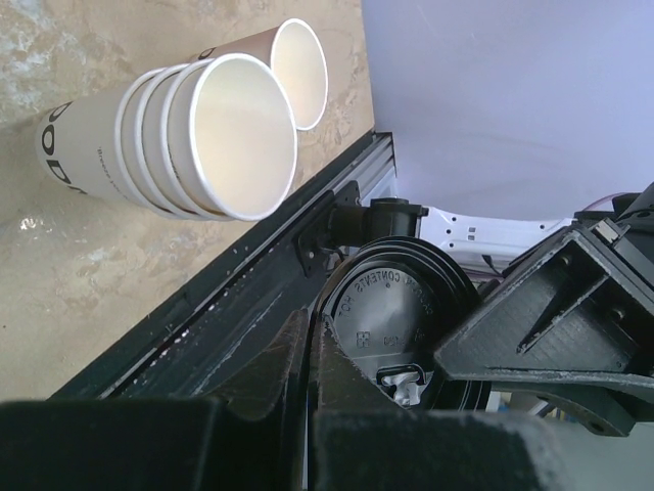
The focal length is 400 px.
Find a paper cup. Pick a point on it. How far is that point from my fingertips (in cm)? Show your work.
Where the fingertips would meet: pixel (311, 314), depth ≈ 14.8 cm
Paper cup: pixel (232, 135), depth ≈ 24.7 cm
Ahead = object depth - fingertip depth = 24.7 - 14.8 = 9.9 cm
Right of the fingertips ≈ -5.5 cm
Down from the fingertips ≈ -9.5 cm
Total distance = √(ahead² + right² + down²) = √(9.9² + (-5.5)² + (-9.5)²) = 14.8 cm
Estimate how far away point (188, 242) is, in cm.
39.0
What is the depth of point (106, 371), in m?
0.326
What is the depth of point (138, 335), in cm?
35.0
